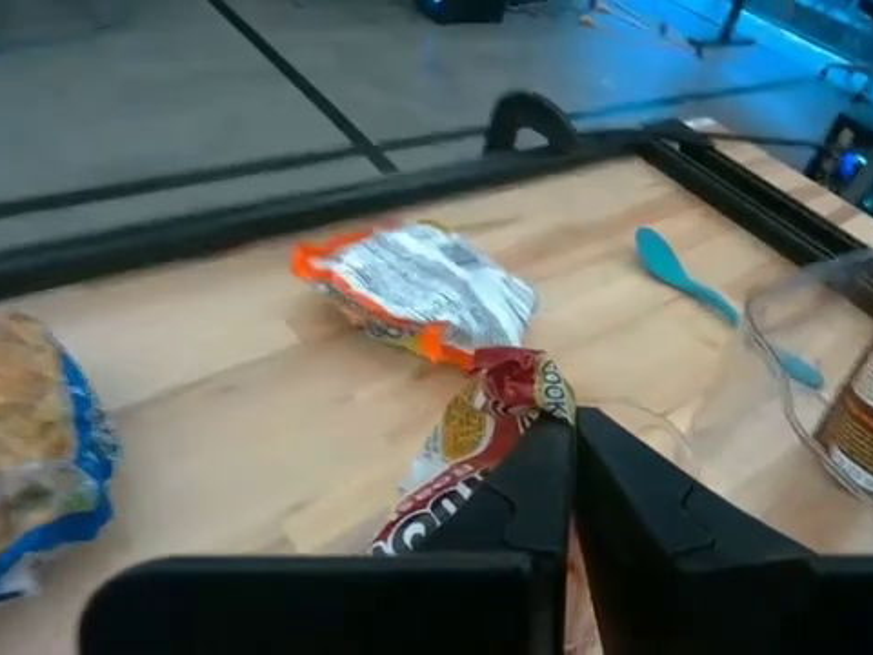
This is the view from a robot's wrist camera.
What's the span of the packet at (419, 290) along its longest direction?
about 136 millimeters

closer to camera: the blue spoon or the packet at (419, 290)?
the packet

